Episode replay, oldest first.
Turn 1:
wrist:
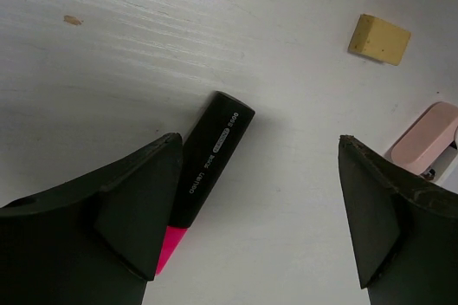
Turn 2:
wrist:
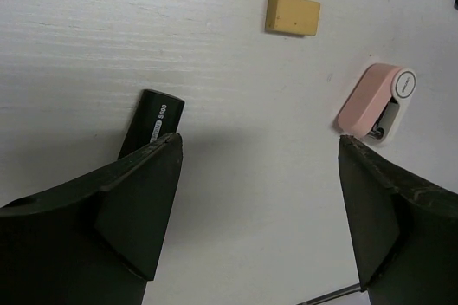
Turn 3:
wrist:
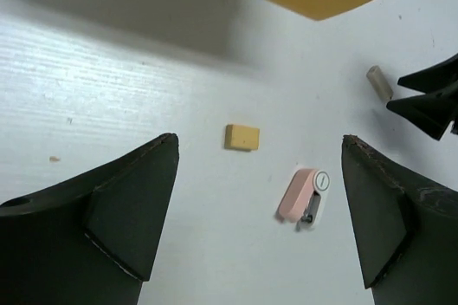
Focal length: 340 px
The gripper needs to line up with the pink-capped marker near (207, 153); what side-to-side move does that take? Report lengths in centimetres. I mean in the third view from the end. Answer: Just about 2.7 centimetres left.
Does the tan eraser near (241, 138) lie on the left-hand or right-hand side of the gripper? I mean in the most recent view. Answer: Hmm, left.
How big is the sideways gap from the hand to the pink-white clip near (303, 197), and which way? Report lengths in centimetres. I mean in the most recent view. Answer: 4.0 centimetres right, approximately.
